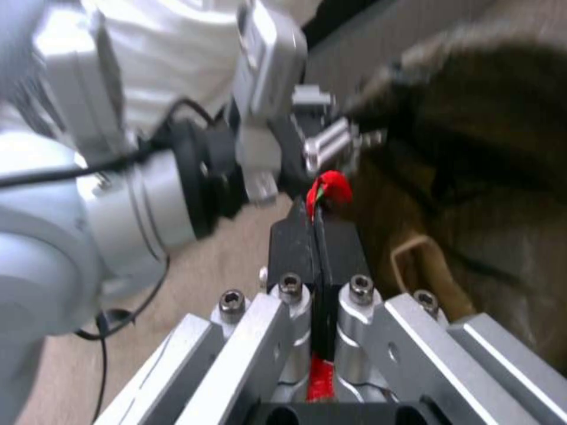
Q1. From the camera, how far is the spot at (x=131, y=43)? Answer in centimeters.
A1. 54.1 cm.

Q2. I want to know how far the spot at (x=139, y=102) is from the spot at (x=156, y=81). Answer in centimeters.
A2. 5.3 cm.

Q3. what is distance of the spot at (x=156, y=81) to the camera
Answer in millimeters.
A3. 585 mm.

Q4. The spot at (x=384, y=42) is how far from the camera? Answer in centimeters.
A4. 78.8 cm.

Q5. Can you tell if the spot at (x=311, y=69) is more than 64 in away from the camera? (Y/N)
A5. N.

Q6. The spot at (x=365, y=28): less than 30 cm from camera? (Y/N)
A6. N.

